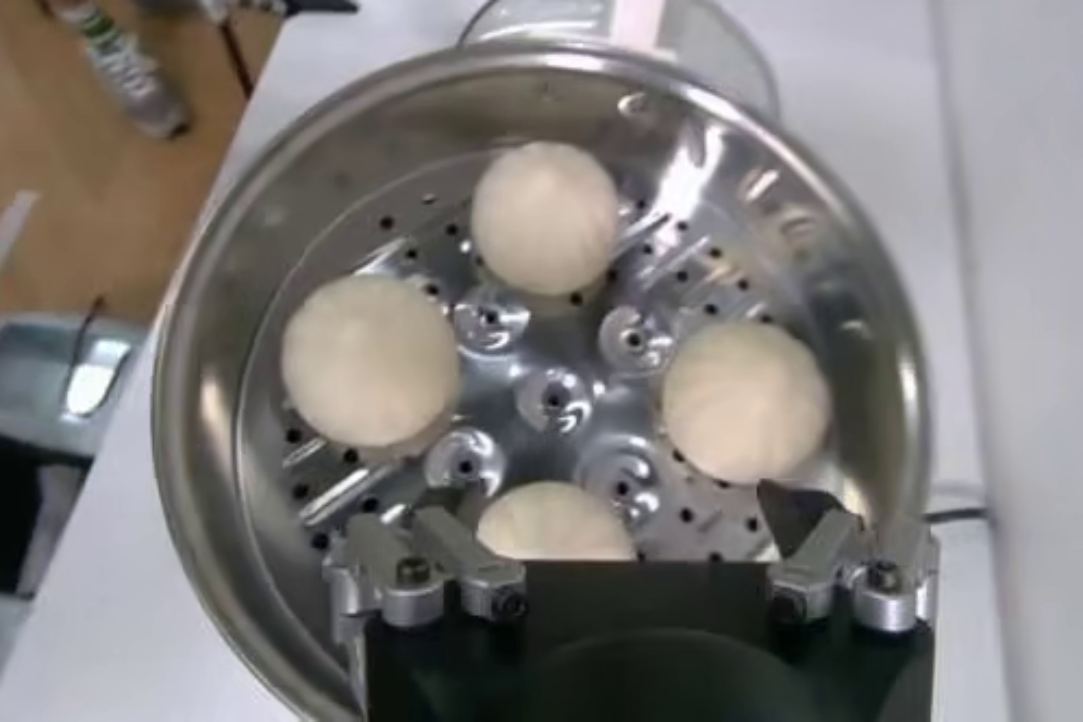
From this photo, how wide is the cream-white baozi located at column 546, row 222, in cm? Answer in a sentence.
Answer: The width across the cream-white baozi located at column 546, row 222 works out to 7.0 centimetres.
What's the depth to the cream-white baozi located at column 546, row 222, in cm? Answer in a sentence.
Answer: The cream-white baozi located at column 546, row 222 lies at roughly 33.5 centimetres from the camera.
